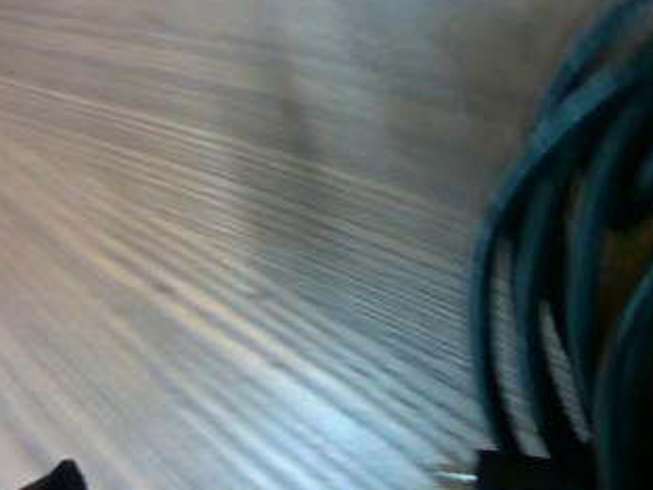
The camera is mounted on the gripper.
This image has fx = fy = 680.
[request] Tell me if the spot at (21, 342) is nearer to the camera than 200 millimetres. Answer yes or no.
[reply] no
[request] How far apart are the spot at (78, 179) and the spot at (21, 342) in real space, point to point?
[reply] 8.1 centimetres
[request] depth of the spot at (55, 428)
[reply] 28.2 centimetres
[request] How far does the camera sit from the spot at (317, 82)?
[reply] 18.5 centimetres
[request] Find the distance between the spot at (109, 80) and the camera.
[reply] 25.1 centimetres
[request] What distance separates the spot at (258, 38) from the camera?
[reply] 20.0 centimetres
